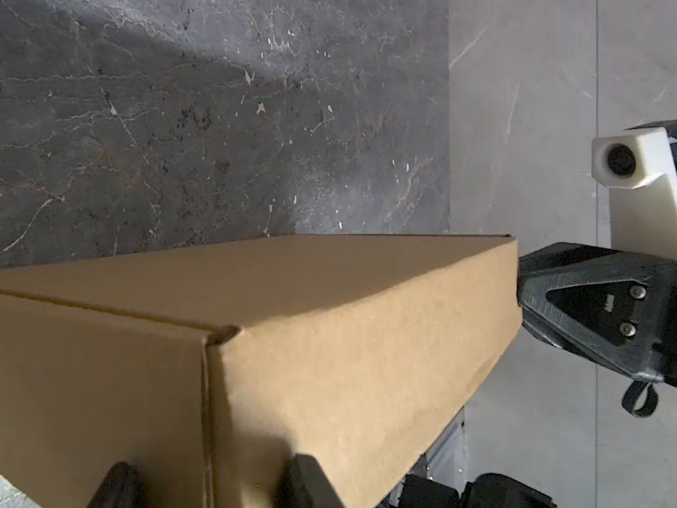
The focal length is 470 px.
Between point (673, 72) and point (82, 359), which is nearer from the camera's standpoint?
point (82, 359)

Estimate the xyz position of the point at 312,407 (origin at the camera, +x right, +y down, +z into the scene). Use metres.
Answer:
(-0.006, 0.029, 0.098)

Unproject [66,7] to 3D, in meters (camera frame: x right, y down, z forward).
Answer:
(-0.134, -0.116, 0.201)

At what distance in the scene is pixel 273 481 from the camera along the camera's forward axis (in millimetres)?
86

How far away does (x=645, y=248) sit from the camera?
361 millimetres

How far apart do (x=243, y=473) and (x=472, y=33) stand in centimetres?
85.3

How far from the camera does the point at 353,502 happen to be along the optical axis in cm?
11.8

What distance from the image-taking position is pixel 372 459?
12.8 cm

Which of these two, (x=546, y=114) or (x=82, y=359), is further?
(x=546, y=114)

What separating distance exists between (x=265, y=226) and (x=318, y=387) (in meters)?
0.272

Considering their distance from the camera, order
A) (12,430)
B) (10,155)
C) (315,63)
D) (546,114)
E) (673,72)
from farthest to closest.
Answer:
(546,114)
(673,72)
(315,63)
(10,155)
(12,430)

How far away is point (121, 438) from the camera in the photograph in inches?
3.40

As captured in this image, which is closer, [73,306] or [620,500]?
[73,306]

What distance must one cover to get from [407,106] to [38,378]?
1.916 feet

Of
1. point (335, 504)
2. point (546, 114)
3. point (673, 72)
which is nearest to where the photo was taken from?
point (335, 504)

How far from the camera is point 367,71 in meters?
0.518

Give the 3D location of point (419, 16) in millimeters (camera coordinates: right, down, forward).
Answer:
(100, -297, 657)

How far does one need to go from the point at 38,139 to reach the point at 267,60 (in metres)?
0.205

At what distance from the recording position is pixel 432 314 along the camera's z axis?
6.43 inches

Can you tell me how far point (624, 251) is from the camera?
342 mm

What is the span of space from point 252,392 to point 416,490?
1.822 ft

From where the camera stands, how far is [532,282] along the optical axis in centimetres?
31.7

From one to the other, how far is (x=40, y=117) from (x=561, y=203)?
29.87 inches
